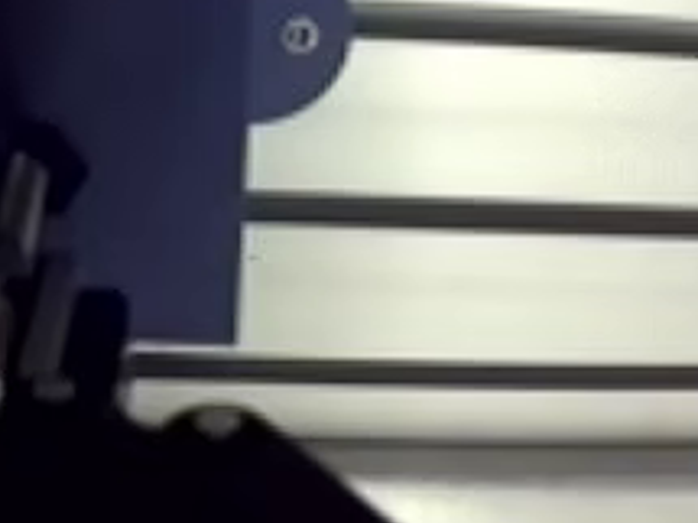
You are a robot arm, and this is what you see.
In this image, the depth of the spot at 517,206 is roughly 30.9 centimeters.
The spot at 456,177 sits 29.6 centimeters from the camera.
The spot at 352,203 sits 30.6 centimeters from the camera.
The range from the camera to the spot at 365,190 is 29.6 centimeters.
